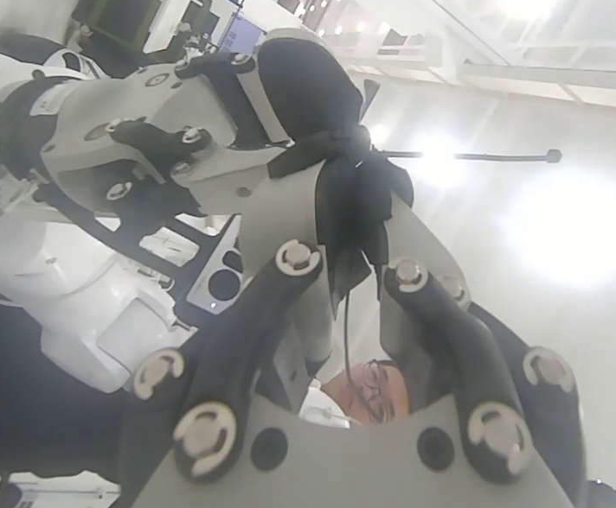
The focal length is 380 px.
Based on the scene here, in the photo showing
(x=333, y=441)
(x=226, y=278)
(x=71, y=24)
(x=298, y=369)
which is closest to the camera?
(x=333, y=441)

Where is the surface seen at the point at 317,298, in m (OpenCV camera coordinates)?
(0.003, 0.009, 0.096)

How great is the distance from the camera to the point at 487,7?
473.7 centimetres

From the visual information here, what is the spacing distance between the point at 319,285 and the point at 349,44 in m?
7.111

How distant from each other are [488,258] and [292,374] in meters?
4.917

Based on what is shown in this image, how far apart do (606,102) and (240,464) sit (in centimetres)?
491.1

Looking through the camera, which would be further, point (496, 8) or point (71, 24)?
point (496, 8)

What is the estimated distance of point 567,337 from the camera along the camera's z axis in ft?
12.199

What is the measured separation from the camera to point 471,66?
15.684 ft

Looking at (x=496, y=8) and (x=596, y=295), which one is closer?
(x=596, y=295)

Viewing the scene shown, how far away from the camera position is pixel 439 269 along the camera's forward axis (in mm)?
97

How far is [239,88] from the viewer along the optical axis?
0.174 metres

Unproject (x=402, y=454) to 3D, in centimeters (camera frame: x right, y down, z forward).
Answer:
(1.5, 3.0, 6.6)

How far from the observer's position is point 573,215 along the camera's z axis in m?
3.703

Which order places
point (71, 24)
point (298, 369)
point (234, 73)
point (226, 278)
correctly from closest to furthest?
point (298, 369), point (234, 73), point (226, 278), point (71, 24)

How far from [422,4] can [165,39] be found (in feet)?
13.556

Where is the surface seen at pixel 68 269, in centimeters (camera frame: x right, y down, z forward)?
(-17.6, 0.5, 32.8)

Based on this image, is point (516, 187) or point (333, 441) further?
point (516, 187)

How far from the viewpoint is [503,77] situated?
4302mm

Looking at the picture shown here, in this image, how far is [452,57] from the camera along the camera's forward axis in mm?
5049

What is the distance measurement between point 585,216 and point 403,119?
3.279m

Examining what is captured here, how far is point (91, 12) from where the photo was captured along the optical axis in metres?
2.743

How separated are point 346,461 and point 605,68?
16.229 feet
